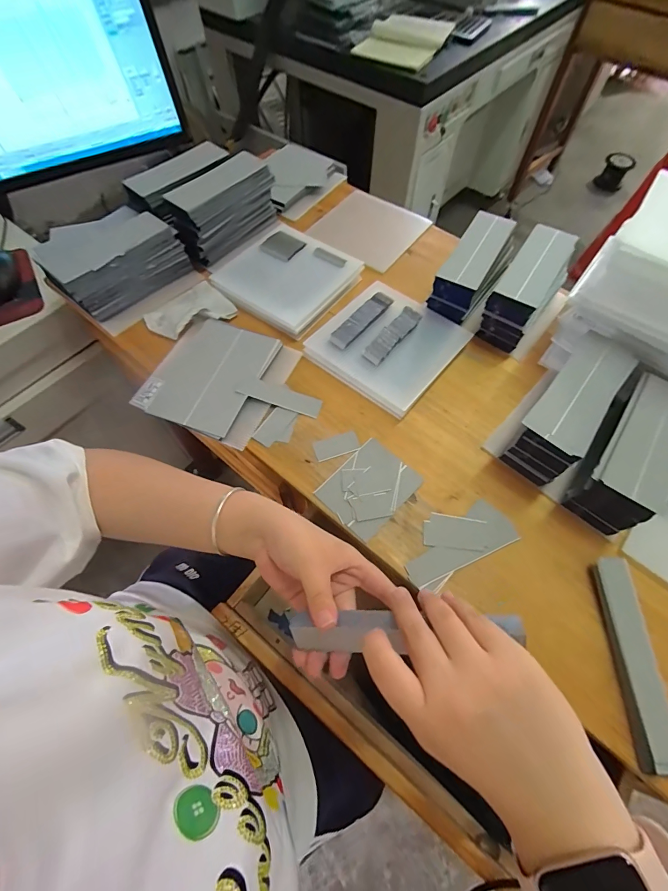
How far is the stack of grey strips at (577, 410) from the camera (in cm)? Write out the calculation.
Edge pixels: (615, 344), (526, 478)
Physical size ≈ 17.4 cm
Size in pixels = √((615 − 526)² + (478 − 344)²) = 161 px
Focal length ≈ 370 px
Distance = focal length × physical size ÷ size in pixels = 370 × 17.4 ÷ 161 = 40.0 cm
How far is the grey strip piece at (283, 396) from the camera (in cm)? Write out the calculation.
Edge pixels: (240, 384), (321, 408)
Physical size ≈ 10.3 cm
Size in pixels = √((321 − 240)² + (408 − 384)²) = 84 px
Distance = focal length × physical size ÷ size in pixels = 370 × 10.3 ÷ 84 = 45.4 cm
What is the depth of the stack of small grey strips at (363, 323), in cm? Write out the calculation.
Edge pixels: (332, 345), (387, 295)
Physical size ≈ 9.5 cm
Size in pixels = √((387 − 332)² + (345 − 295)²) = 74 px
Distance = focal length × physical size ÷ size in pixels = 370 × 9.5 ÷ 74 = 47.5 cm
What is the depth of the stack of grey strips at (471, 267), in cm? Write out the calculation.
Edge pixels: (507, 218), (441, 316)
Physical size ≈ 16.1 cm
Size in pixels = √((507 − 441)² + (316 − 218)²) = 118 px
Distance = focal length × physical size ÷ size in pixels = 370 × 16.1 ÷ 118 = 50.5 cm
